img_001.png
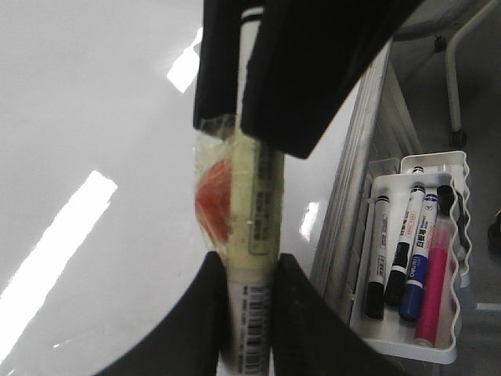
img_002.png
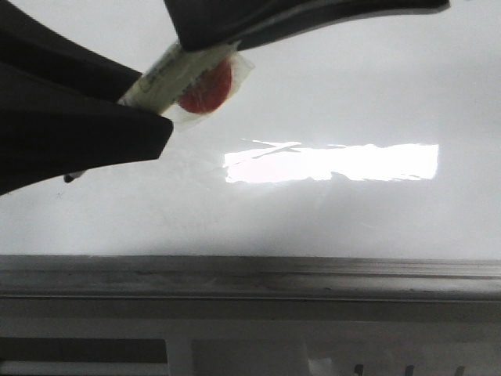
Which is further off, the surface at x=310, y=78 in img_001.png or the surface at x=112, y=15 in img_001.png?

surface at x=112, y=15 in img_001.png

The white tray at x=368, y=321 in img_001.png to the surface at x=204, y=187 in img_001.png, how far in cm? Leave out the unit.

31.0

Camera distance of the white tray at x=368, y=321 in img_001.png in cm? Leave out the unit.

36.5

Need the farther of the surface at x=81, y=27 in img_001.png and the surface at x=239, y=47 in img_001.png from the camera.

surface at x=81, y=27 in img_001.png

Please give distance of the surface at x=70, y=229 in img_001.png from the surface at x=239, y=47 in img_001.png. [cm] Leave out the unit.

14.9

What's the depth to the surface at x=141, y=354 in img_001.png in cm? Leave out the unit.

6.5

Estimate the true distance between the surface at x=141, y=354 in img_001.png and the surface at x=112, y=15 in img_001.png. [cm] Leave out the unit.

32.6

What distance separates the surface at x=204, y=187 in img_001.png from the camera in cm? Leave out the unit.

11.5

